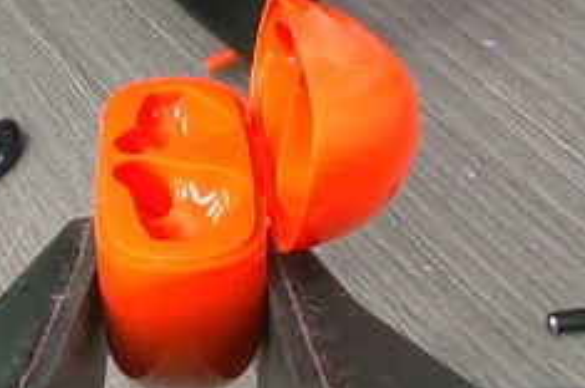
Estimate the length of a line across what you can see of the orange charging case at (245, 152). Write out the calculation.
Actual size ≈ 4.6 cm
Edge pixels: (105, 317), (355, 24)
Size in the image = √((355 − 105)² + (317 − 24)²) = 385 px
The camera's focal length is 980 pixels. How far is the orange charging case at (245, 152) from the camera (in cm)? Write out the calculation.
Depth = focal length × actual size ÷ size in the image = 980 × 4.6 ÷ 385 = 11.7 cm
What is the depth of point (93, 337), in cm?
12.2
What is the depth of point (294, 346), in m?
0.096
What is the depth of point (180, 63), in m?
0.353
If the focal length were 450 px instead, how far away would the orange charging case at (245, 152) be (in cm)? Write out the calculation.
Depth = focal length × actual size ÷ size in the image = 450 × 4.6 ÷ 385 = 5.4 cm
